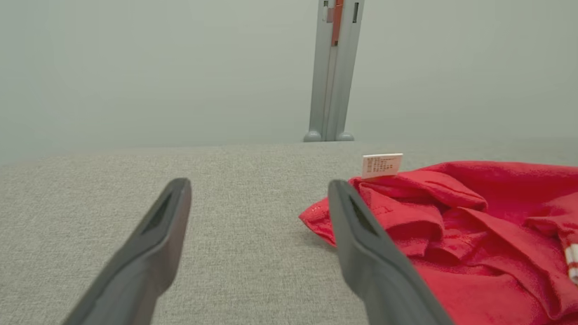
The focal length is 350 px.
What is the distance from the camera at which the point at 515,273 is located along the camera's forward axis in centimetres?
21.4

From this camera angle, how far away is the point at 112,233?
0.269m

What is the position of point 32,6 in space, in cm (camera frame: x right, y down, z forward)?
(-46.2, -28.4, 56.3)

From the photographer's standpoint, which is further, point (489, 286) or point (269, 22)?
point (269, 22)

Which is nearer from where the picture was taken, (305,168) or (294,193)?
(294,193)

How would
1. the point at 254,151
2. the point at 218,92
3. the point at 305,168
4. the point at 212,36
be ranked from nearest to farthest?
the point at 305,168 < the point at 254,151 < the point at 212,36 < the point at 218,92

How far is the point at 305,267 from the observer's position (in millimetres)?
250

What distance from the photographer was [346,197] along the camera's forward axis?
10.0 cm

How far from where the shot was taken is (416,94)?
2.480ft

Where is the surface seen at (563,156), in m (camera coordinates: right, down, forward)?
(0.329, -0.007, 0.441)

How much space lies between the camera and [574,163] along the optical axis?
1.380 feet

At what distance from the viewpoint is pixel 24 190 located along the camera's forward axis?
0.326 metres

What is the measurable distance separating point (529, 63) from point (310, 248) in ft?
2.424

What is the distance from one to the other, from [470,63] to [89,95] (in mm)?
779

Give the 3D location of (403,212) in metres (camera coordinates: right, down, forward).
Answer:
(0.074, 0.033, 0.232)

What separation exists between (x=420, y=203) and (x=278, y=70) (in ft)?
1.642

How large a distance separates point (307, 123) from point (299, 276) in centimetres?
55.3

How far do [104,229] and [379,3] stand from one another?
1.994 ft

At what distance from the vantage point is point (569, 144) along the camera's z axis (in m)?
0.479

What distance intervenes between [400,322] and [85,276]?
0.241m

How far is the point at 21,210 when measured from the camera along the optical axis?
0.969ft

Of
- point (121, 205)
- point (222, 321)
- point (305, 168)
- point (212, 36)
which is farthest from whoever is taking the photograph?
point (212, 36)

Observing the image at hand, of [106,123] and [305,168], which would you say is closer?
[305,168]
